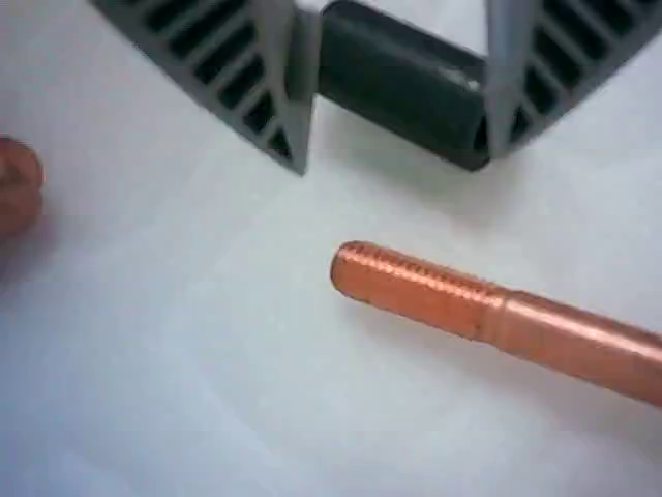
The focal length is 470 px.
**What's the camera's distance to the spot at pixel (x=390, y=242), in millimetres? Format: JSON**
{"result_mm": 191}

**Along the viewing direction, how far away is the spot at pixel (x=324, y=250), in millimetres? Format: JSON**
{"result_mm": 189}

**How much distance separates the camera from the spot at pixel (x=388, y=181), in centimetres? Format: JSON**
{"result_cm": 18.3}

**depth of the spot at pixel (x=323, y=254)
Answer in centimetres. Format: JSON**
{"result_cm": 19.0}

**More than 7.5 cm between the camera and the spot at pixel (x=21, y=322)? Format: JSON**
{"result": true}

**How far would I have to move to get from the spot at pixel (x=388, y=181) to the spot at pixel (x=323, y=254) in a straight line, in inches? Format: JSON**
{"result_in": 1.5}

